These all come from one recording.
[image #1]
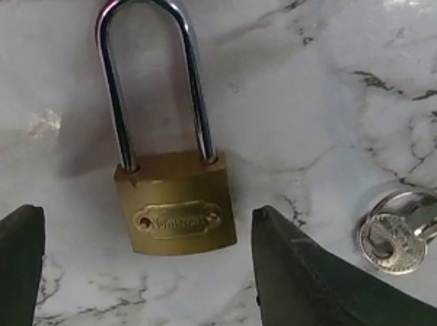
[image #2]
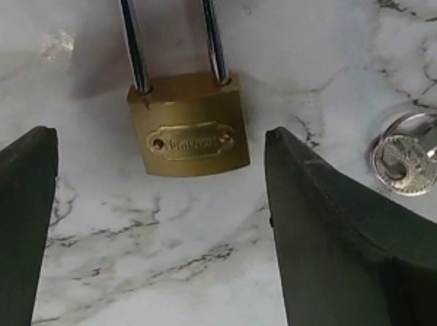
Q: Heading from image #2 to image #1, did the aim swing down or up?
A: up
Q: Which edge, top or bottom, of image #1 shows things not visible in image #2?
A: top
